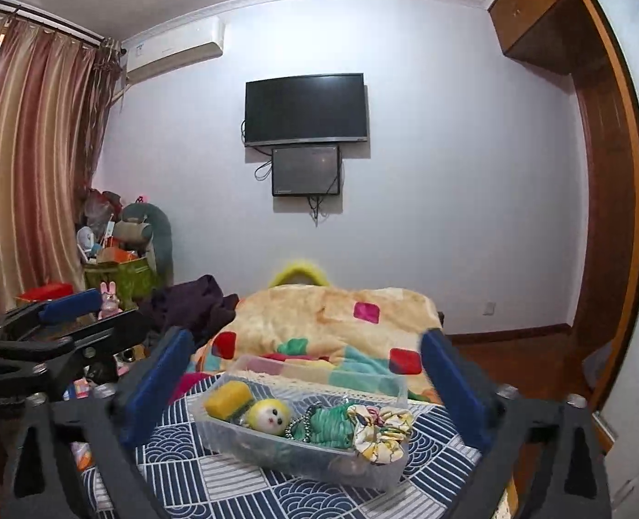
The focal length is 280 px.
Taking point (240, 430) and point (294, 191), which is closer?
point (240, 430)

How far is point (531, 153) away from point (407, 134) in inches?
36.31

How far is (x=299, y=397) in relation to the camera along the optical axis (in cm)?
42.9

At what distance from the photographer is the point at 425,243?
5.381 feet

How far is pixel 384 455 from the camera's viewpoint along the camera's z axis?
0.21 m

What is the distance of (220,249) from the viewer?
1783mm

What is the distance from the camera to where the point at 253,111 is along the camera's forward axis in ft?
5.01

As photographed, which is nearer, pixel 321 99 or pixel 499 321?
pixel 321 99

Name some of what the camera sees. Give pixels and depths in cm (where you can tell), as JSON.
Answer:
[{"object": "clear plastic bin", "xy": [238, 442]}, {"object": "green cloth", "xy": [329, 423], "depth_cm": 26.9}, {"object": "blue patterned cloth", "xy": [265, 505]}, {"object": "patchwork blanket", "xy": [335, 317], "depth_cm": 86.6}, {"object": "yellow sponge", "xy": [226, 399], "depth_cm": 30.6}, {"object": "yellow-headed doll", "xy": [269, 415], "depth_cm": 28.3}]

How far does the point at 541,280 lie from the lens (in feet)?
5.20

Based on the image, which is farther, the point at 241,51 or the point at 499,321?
the point at 499,321

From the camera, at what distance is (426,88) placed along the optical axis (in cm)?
144.7

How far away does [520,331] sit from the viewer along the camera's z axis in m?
1.67

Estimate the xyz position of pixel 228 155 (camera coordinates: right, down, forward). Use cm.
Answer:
(-57.1, -66.3, 165.7)

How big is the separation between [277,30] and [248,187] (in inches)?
45.25

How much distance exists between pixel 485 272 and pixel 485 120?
98.3 centimetres

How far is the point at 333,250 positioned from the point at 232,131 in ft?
3.27

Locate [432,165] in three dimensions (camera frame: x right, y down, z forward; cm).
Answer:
(68.0, -55.8, 154.2)
